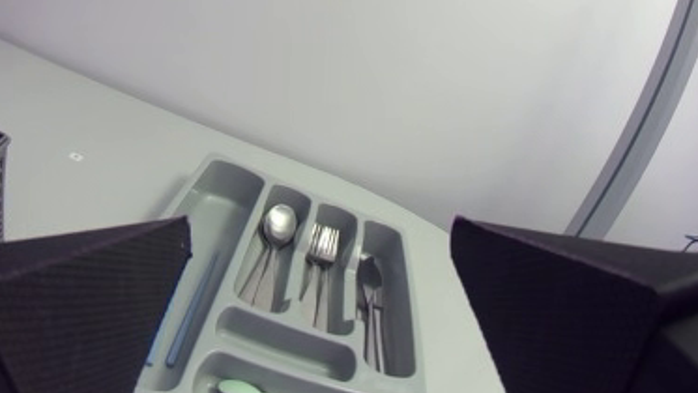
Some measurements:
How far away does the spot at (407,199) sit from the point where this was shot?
around 34.1 inches
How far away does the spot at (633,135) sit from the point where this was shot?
around 23.1 inches
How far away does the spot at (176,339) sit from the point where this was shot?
around 13.2 inches
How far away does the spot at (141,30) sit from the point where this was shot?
around 26.0 inches
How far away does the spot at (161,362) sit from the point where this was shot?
around 12.3 inches
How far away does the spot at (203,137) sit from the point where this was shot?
around 27.3 inches
